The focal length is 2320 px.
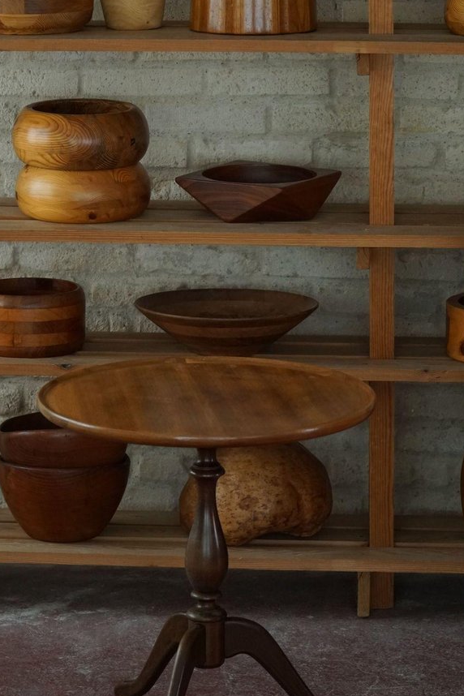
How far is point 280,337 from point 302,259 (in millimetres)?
471

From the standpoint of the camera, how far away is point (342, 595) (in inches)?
219

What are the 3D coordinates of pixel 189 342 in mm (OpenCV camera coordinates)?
(-95, -12, 5155)

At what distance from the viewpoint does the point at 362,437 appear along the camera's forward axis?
5.84 metres

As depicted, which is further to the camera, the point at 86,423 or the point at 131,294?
the point at 131,294

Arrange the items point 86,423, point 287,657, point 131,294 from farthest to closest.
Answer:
point 131,294 → point 287,657 → point 86,423

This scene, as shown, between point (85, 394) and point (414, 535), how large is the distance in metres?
1.57

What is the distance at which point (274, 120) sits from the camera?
18.4ft

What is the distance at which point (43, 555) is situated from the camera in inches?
206

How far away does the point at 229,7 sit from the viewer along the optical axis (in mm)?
4937

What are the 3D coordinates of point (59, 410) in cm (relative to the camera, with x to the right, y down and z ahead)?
(-29, 11, 393)

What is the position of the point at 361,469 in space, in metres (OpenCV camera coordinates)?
(0.33, 0.31, 5.88)

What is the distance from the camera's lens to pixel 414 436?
5817 millimetres

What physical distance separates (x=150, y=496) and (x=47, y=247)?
2.26 ft

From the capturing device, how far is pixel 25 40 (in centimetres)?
491

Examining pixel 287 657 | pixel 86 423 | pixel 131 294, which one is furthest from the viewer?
pixel 131 294

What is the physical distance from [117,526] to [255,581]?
0.39 metres

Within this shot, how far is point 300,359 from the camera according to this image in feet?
17.0

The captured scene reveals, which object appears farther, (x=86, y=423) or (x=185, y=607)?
(x=185, y=607)

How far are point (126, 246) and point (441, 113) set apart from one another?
33.2 inches

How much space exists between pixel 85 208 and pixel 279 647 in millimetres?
1131

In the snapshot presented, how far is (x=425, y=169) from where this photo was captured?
5.63m

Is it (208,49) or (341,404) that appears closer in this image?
(341,404)
